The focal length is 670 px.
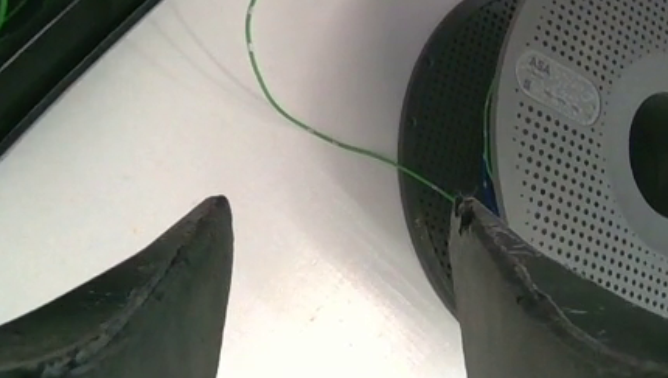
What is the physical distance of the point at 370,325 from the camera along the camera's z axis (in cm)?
28.7

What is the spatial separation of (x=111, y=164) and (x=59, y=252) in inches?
1.37

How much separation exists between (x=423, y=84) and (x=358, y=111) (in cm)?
3.6

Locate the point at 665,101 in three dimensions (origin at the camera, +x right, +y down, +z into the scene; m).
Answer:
(0.147, -0.039, 0.289)

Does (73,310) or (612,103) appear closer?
(73,310)

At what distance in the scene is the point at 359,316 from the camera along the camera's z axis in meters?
0.284

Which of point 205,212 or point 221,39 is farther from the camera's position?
point 221,39

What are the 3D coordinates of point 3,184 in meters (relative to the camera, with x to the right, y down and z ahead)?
(-0.111, -0.002, 0.226)

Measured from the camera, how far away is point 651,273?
26.9cm

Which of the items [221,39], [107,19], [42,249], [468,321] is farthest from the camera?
[221,39]

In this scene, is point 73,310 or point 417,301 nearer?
point 73,310

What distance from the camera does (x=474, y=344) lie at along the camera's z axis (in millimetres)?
117

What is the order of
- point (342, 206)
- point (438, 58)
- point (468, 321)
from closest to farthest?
point (468, 321)
point (342, 206)
point (438, 58)

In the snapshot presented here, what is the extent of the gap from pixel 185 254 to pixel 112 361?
0.037m

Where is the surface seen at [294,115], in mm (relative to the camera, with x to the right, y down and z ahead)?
(-16, -30, 275)

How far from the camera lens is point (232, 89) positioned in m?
0.264

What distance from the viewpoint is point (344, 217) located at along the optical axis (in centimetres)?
28.4

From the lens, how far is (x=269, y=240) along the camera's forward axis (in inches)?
10.54

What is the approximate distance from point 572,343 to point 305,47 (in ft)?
0.730

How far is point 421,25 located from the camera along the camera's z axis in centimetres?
30.6

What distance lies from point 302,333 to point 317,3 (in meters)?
0.137

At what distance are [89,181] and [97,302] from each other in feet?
0.522

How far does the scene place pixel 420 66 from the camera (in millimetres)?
301
